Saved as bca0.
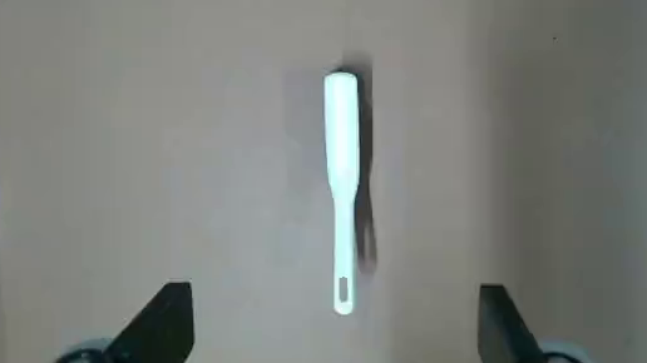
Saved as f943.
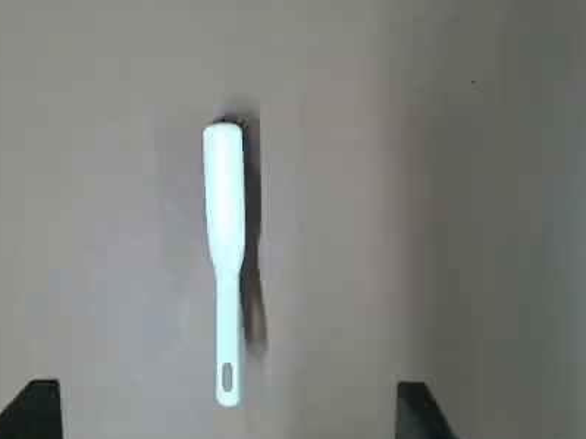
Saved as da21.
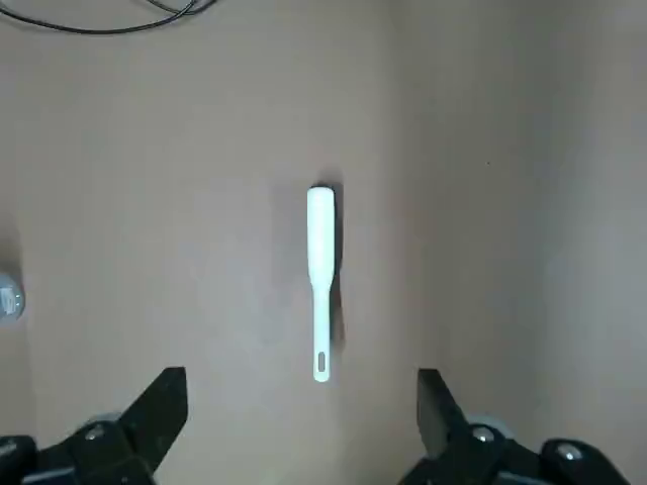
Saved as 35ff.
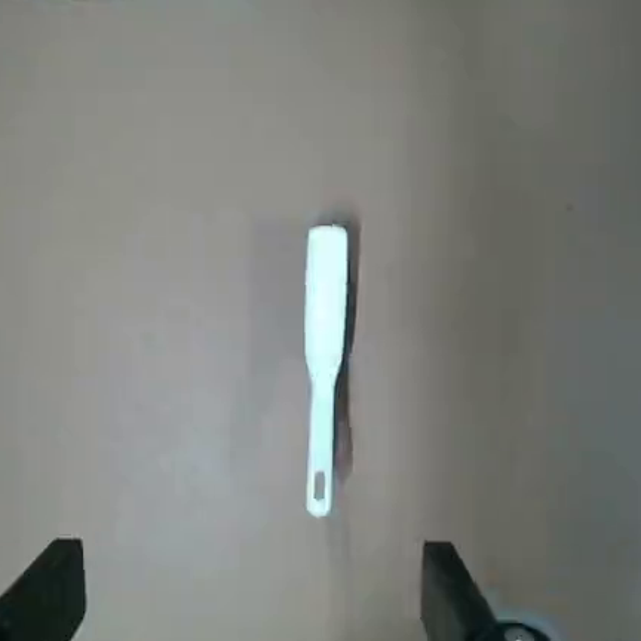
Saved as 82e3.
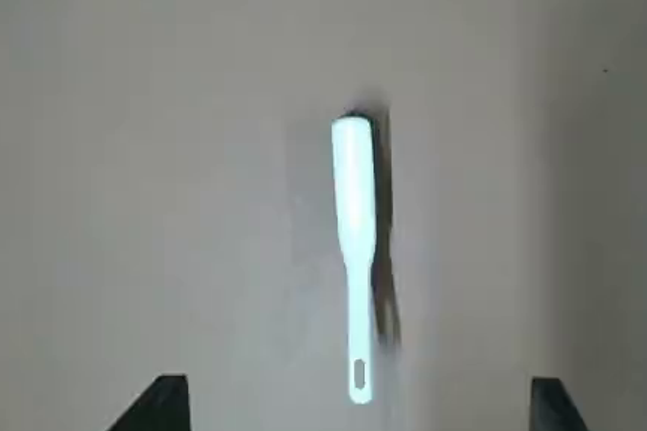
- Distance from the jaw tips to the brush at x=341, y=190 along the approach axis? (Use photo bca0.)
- 15.9 in
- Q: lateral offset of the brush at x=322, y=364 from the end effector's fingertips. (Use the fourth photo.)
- right by 1.4 in
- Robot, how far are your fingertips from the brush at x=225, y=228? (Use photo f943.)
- 16.1 in
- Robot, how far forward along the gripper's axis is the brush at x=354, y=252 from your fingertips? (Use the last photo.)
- 16.1 in
